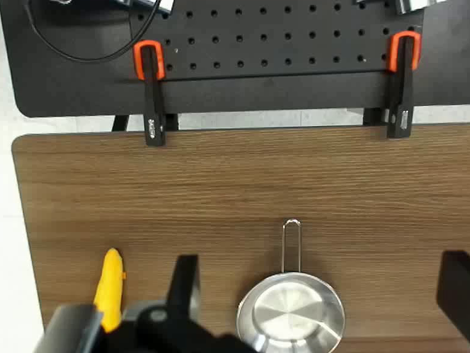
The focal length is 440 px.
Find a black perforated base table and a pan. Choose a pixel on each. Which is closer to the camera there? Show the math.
Black perforated base table: at (274, 54), depth: about 45.2 cm
Pan: at (290, 312), depth: about 57.6 cm
Comparison: 45.2 < 57.6
Closer: black perforated base table
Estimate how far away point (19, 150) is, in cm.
51.3
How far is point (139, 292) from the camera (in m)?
0.58
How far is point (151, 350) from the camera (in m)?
0.11
